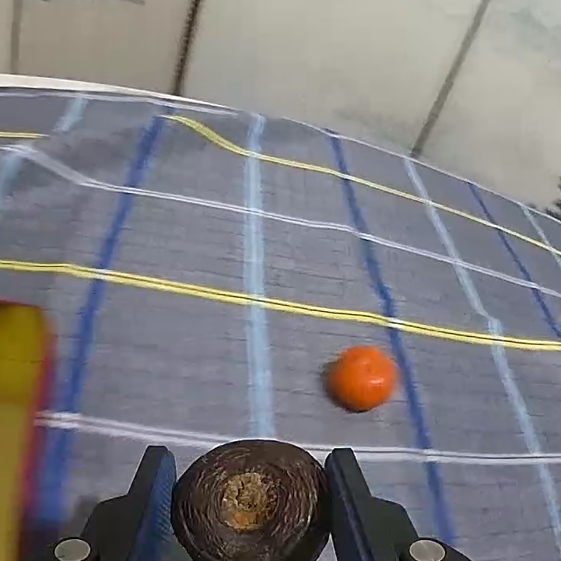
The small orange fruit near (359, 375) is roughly 3.8 centimeters across.
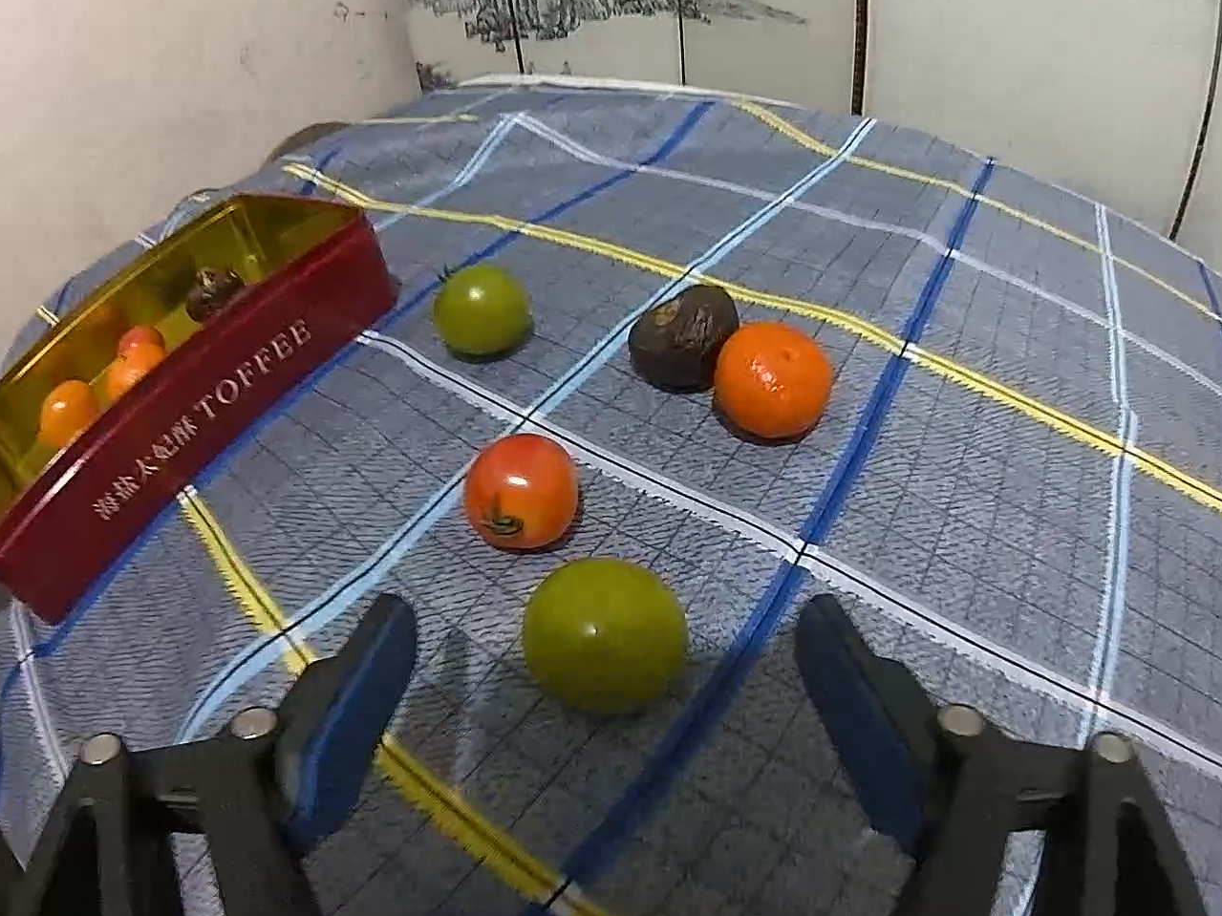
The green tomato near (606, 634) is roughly 3.5 centimeters across.
